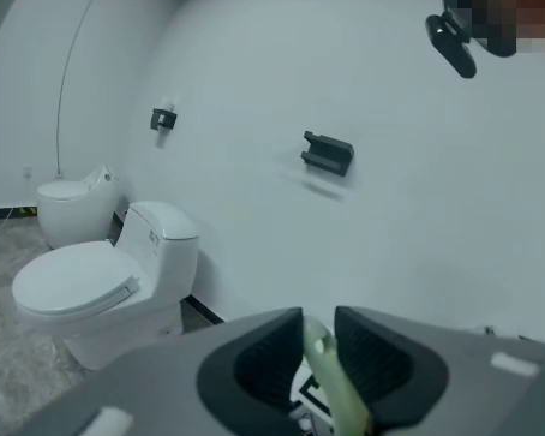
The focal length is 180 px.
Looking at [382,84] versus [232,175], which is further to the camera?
[232,175]

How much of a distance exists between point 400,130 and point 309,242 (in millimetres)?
544

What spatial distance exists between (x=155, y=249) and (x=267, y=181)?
0.518 m

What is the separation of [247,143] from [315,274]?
0.649 m

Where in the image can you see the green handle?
(335,392)

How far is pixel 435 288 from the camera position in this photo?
0.457 meters

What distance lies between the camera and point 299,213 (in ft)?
2.314

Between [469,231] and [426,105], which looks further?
[426,105]

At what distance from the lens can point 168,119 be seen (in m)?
1.128

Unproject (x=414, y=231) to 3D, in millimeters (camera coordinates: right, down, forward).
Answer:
(480, 46, 492)

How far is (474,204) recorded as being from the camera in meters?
0.374

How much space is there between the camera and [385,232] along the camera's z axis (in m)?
0.545

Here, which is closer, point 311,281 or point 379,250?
point 379,250

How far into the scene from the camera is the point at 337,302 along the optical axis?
64.5 centimetres

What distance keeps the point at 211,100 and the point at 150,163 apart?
72.1 cm

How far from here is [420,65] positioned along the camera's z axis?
41.5 centimetres

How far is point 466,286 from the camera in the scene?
1.289 feet

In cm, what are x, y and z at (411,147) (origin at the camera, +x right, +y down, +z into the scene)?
(46.5, -25.3, 47.9)
